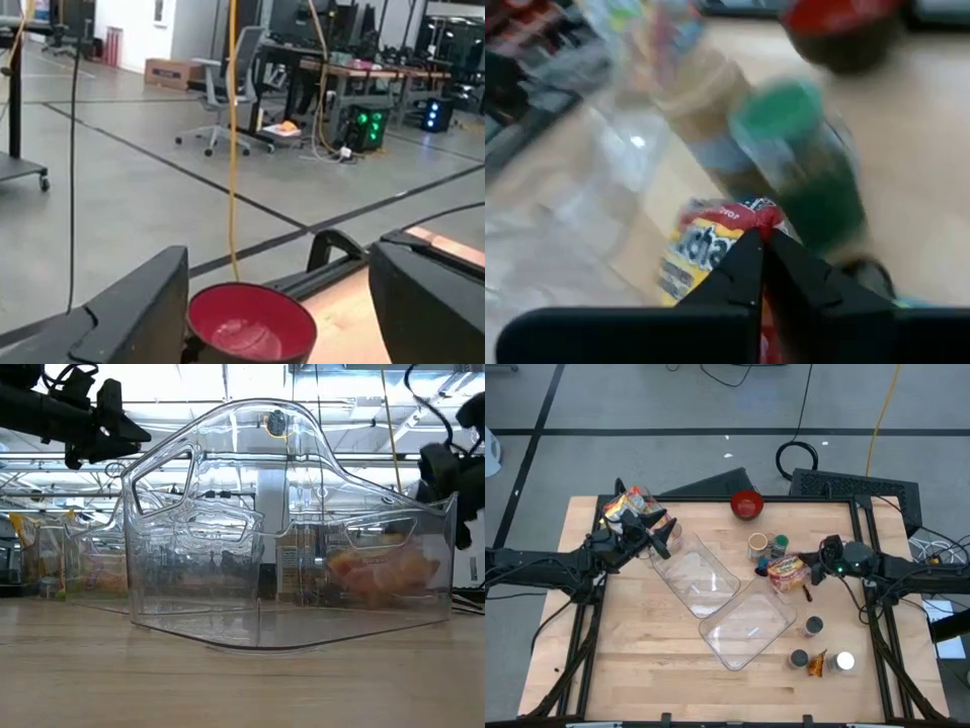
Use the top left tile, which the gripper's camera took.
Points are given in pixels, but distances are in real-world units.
distance from pixel column 203, row 124 to pixel column 6, row 241 is roughly 2.89 m
From the viewpoint of this photo, pixel column 409, row 124 is 6.08 m away.
The red bowl at pixel column 250, row 339 sits 0.43 m from the camera.
Checking pixel column 343, row 149 against pixel column 6, row 47, the one with less depth is pixel column 6, row 47.
Measured from the camera, the closer of pixel column 6, row 241 and pixel column 221, row 129 is pixel column 6, row 241.
The distance separating the red bowl at pixel column 250, row 339 and pixel column 409, row 124 is roughly 6.08 m.
A straight line from pixel column 6, row 47 to pixel column 221, row 129 would be 2.11 m long.
In this photo, of pixel column 393, row 345 and pixel column 203, row 124, the more distant one is pixel column 203, row 124.
